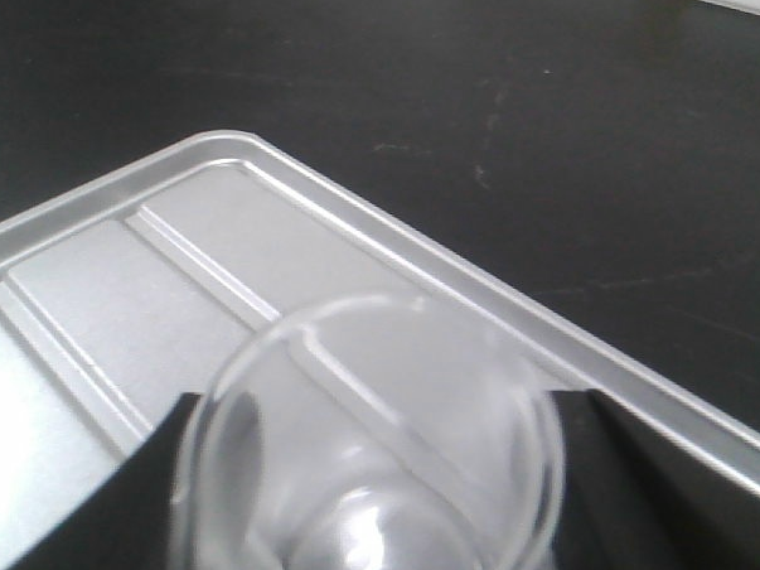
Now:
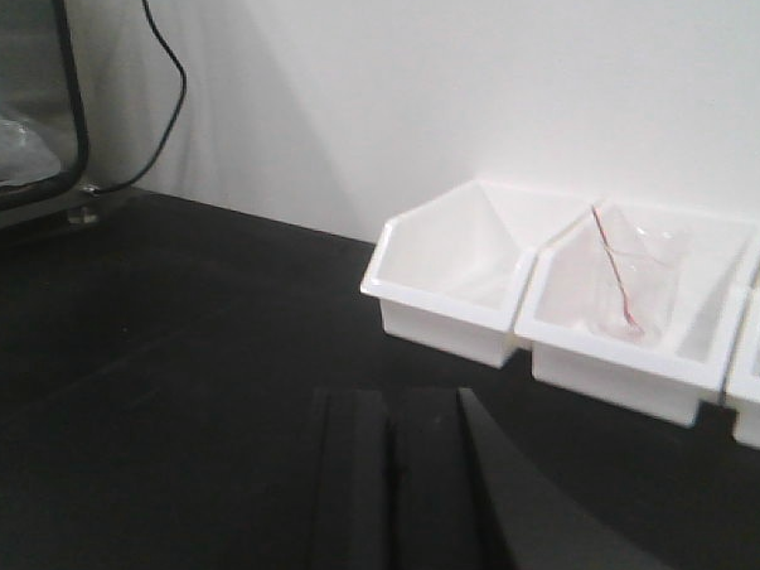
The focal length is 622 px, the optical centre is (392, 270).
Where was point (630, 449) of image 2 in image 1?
out of view
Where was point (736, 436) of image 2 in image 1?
out of view
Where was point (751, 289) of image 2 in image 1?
out of view
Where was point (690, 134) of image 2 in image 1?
out of view
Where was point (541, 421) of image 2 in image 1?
[689, 67]
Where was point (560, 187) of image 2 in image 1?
out of view
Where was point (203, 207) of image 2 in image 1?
out of view
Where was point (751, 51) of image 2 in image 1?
out of view
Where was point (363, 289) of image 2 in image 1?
out of view
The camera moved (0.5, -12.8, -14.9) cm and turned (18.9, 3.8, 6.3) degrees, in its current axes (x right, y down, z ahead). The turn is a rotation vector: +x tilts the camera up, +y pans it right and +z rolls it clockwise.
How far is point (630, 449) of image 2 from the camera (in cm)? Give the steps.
Match in image 1: out of view, so can't triangulate
Estimated depth: about 46.8 cm
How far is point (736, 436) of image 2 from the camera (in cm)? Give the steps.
Match in image 1: out of view, so can't triangulate
Estimated depth: about 47.3 cm
